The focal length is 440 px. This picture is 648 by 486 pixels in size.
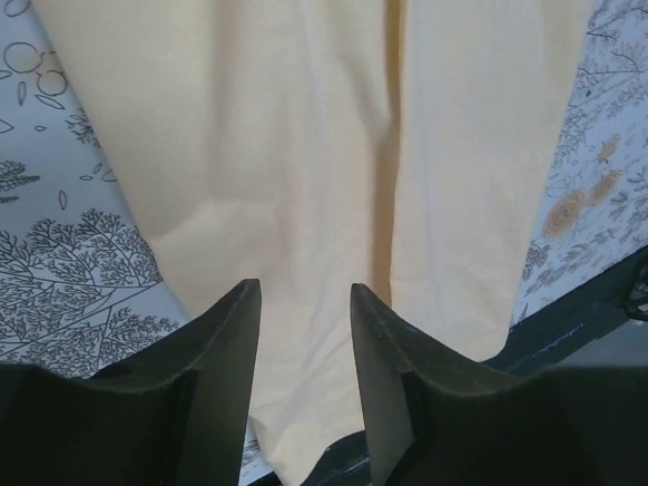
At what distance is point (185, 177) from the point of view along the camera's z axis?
0.168m

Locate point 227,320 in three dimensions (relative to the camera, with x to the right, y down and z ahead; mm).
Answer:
(-23, 18, 103)

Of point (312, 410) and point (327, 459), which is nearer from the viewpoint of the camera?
point (312, 410)

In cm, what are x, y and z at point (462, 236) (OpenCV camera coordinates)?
(8.8, -0.4, 28.0)

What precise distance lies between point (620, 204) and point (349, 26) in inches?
12.45

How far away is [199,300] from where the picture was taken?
20.5 centimetres

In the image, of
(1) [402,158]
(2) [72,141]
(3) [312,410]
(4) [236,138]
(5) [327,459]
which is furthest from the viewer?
(5) [327,459]

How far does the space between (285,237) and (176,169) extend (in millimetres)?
64

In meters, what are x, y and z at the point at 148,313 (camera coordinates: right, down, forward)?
(-0.080, 0.032, 0.195)

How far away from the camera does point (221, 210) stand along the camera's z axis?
184 millimetres

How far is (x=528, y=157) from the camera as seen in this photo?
26.9cm

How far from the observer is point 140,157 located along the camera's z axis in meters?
0.156

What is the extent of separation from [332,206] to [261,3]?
0.315ft

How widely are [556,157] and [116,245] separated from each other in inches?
10.47

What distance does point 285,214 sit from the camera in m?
0.202

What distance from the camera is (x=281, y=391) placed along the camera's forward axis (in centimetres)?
27.7

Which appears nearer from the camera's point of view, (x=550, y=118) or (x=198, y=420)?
(x=198, y=420)

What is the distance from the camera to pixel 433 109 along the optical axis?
0.693ft

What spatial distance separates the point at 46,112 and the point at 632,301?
23.11 inches

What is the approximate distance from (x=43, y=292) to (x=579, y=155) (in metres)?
0.320

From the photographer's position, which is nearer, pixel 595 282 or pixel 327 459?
pixel 327 459

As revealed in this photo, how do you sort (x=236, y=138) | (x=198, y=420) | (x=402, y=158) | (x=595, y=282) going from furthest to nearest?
(x=595, y=282)
(x=402, y=158)
(x=236, y=138)
(x=198, y=420)

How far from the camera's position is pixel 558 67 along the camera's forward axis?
239 mm
